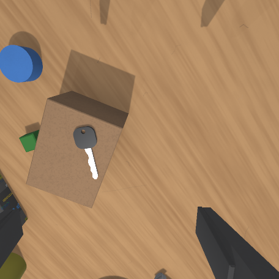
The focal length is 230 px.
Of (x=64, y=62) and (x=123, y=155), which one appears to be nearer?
(x=64, y=62)

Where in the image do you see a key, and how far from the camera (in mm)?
(87, 145), 203 mm

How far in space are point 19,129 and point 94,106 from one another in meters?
0.116

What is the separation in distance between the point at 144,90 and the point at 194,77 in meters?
0.057

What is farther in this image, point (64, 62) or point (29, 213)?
point (29, 213)

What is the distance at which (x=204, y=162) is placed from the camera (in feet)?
0.934

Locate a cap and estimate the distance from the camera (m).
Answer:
(20, 63), 0.232 m

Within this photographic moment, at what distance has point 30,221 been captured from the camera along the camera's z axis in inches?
12.58

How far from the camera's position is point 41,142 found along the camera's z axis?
0.676 ft

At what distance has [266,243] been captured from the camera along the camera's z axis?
31.8cm

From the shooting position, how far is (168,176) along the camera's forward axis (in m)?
0.292

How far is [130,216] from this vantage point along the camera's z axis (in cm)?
31.2

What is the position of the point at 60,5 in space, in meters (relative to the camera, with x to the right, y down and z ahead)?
(-0.082, -0.139, 0.238)

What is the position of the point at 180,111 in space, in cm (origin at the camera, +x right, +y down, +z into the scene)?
(4.8, -3.3, 26.7)

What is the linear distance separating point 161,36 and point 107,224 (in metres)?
0.251

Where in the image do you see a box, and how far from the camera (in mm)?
(62, 152), 208 mm

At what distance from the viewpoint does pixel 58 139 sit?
0.205 metres

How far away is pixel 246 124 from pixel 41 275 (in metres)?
0.380

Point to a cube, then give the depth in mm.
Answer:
[29,141], 262 mm

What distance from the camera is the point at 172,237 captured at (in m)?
0.320

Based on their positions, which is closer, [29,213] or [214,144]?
[214,144]
